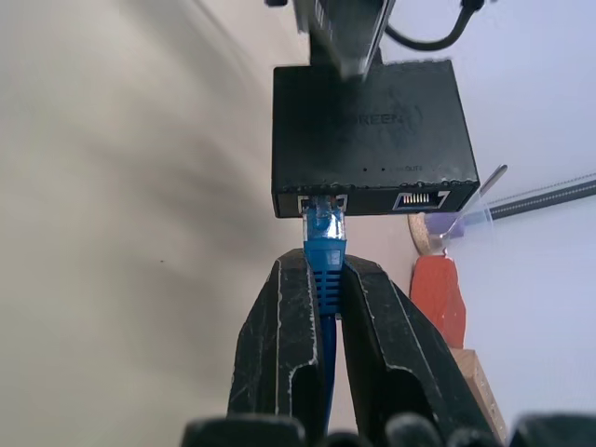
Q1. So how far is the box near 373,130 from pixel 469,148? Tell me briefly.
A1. 29 millimeters

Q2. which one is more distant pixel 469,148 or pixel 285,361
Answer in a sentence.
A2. That would be pixel 469,148.

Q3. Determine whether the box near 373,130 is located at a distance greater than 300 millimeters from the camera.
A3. no

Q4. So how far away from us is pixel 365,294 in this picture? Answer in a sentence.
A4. I'd say 74 millimeters.

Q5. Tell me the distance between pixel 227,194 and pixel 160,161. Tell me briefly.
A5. Looks like 45 millimeters.

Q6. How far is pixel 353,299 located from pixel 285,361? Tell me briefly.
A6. Approximately 24 millimeters.

